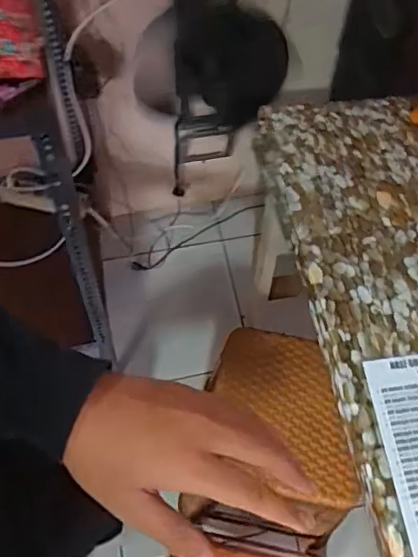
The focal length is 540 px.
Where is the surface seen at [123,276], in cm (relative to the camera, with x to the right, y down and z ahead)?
(-25.4, -1.4, 168.7)

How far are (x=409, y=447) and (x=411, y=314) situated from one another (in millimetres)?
179

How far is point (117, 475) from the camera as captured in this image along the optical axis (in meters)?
0.367

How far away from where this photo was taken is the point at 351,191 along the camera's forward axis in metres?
0.859

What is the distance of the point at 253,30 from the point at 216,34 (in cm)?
8.3

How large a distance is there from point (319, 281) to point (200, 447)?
0.461 m

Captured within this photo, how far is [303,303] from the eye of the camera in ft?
5.476

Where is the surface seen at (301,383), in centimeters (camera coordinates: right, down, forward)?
(17.7, 19.3, 103.6)

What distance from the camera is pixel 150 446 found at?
0.366 metres

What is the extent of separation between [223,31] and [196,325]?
876mm

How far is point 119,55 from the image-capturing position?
1.199 metres

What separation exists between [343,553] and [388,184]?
3.133 feet

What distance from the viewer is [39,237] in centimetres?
143.4

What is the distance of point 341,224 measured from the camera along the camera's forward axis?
82.2cm

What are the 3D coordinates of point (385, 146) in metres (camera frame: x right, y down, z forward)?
(0.308, -0.231, 0.906)

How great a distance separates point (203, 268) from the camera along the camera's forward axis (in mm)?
1710

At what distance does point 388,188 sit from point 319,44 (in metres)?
0.592

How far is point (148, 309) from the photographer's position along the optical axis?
5.571 ft
